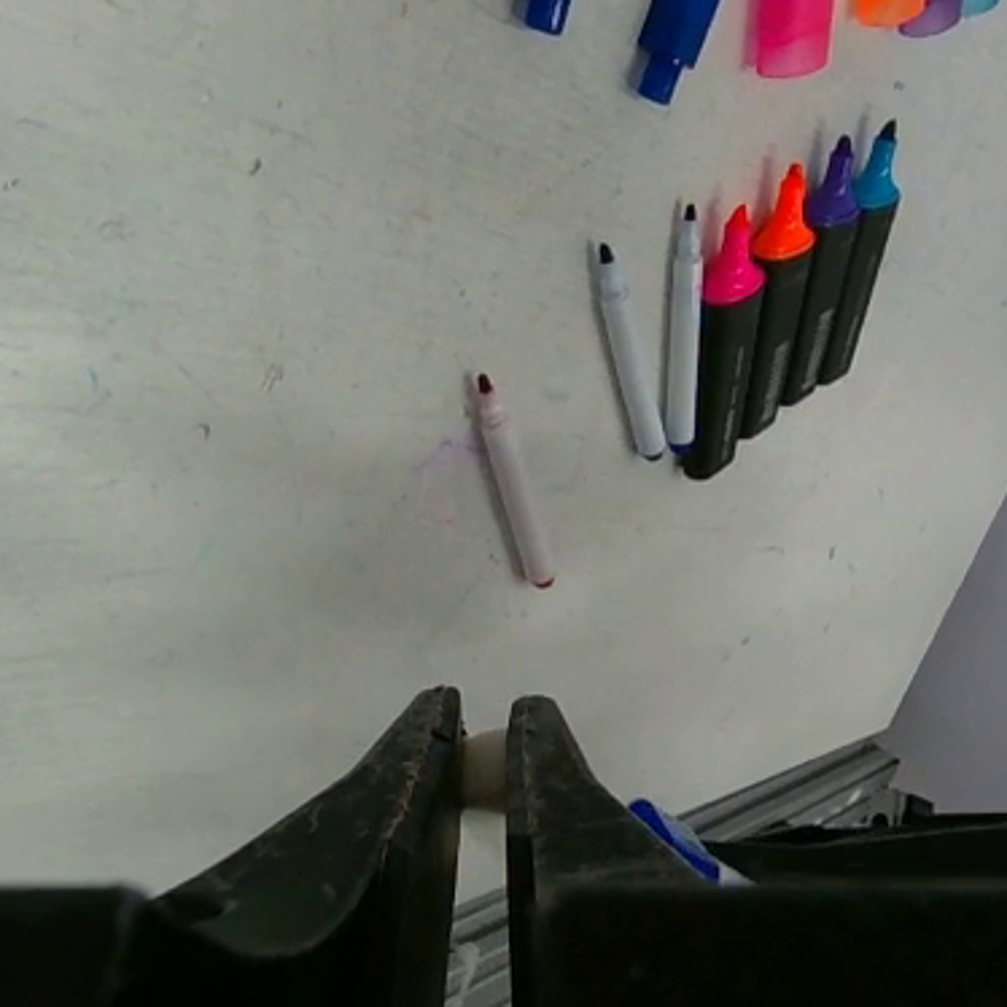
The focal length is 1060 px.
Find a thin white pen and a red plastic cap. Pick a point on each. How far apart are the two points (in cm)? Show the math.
Thin white pen: at (685, 265), depth ≈ 32.1 cm
Red plastic cap: at (779, 14), depth ≈ 29.3 cm
Offset across the image ≈ 6.6 cm
Depth offset = 32.1 − 29.3 = 2.8 cm
Total distance = √(offset across the image² + depth offset²) = √(6.6² + 2.8²) = 7.2 cm
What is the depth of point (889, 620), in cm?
68.1
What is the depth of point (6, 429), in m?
0.196
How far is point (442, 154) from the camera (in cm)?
24.1
